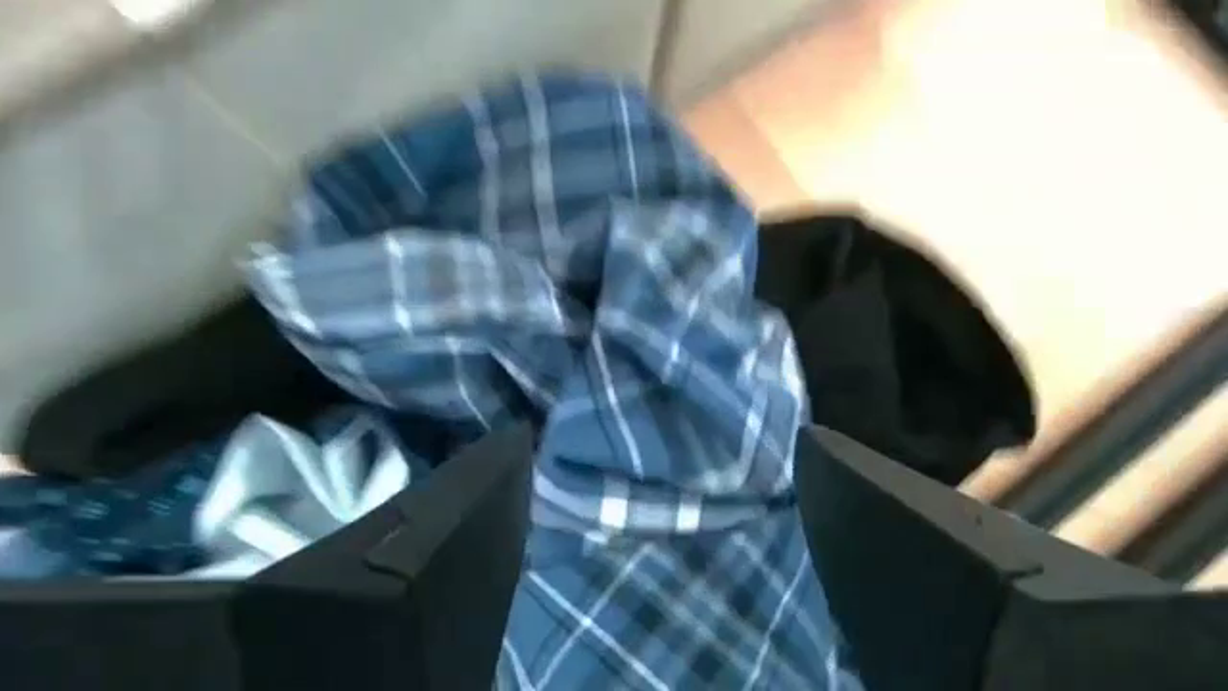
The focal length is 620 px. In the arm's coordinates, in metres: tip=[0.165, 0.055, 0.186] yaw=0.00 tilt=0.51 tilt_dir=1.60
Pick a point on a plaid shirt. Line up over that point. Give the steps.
Plaid shirt: pixel (634, 346)
Spot straight below the gripper: (659, 449)
Offset right in the image ≈ -0.006 m
Offset up in the image ≈ 0.026 m
Image right, in the arm's axes = (cos(yaw), sin(yaw)) = (cos(0.00), sin(0.00)) = (1.000, 0.000)
Image up, in the arm's axes = (-sin(yaw), cos(yaw)) = (0.000, 1.000)
Move = offset right × image right + offset up × image up = -0.006 × (1.000, 0.000) + 0.026 × (0.000, 1.000) = (-0.006, 0.026) m
Target = tip + move = (0.165, 0.055) + (-0.006, 0.026) = (0.159, 0.081) m
Distance to move = √((-0.006)² + 0.026²) = 0.027 m
Lined up before moving (within 0.02 m)? 0.027 ≥ 0.02, so no
